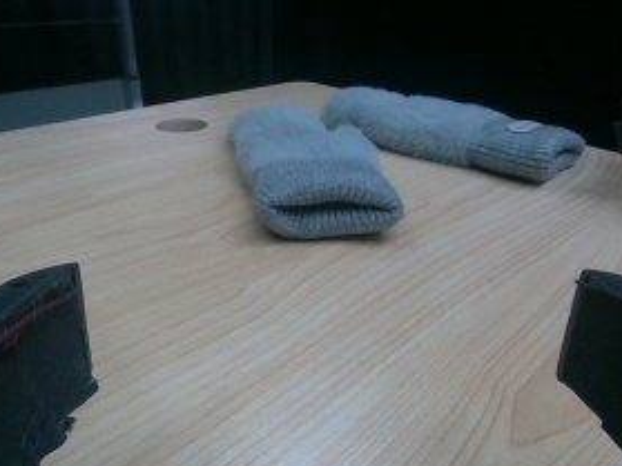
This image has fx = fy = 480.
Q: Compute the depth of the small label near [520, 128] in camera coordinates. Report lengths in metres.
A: approximately 0.361 m
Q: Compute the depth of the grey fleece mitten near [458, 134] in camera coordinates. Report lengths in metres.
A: approximately 0.374 m
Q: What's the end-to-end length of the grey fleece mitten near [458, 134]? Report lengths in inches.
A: approximately 8.4 in
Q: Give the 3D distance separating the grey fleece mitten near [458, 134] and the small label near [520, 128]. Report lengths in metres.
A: approximately 0.044 m
